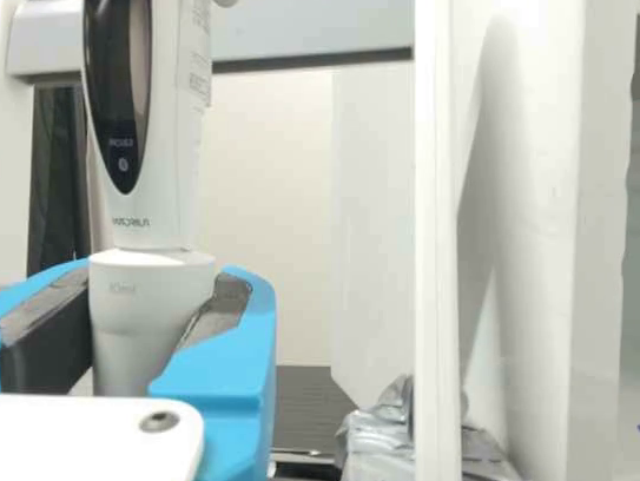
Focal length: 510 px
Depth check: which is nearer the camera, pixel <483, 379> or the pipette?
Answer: The pipette
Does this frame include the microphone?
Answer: No
